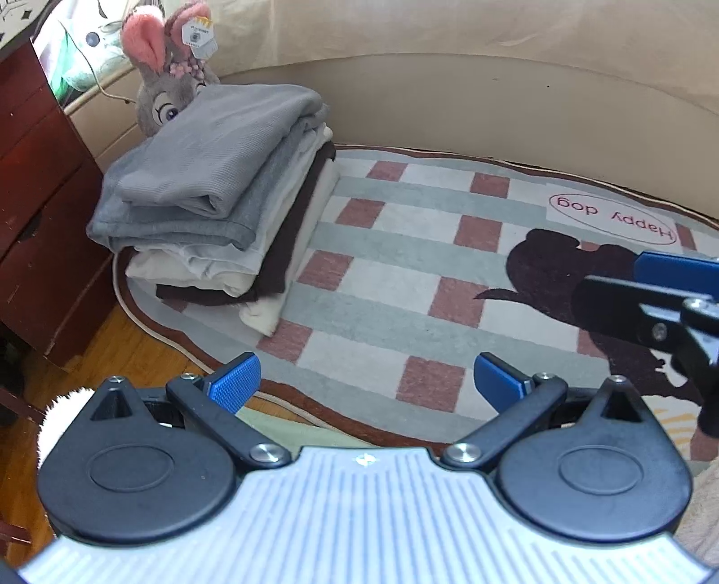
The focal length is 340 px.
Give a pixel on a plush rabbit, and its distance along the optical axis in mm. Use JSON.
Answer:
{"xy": [169, 77], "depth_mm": 486}

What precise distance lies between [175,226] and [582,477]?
410 millimetres

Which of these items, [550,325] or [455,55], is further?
[455,55]

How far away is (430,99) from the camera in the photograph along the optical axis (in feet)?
1.825

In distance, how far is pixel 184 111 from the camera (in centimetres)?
39.4

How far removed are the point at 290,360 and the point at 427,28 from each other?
1.867ft

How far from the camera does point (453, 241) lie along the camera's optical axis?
46.7 centimetres

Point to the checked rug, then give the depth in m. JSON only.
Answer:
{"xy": [418, 270], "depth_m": 0.445}

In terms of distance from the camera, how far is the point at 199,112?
0.381m

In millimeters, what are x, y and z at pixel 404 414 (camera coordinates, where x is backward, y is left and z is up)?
(-329, -39, -137)

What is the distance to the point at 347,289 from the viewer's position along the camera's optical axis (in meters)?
0.442

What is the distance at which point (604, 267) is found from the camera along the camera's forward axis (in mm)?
398

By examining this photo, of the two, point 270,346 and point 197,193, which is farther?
point 270,346

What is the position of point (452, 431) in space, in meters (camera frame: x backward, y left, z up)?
(-0.311, -0.089, -0.152)

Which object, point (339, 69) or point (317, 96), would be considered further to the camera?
point (339, 69)

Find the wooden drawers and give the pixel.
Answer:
(41, 189)

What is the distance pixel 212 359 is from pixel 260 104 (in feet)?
1.128

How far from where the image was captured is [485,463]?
2.44 inches

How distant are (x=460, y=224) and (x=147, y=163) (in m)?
0.457

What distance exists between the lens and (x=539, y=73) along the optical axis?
1.368 ft
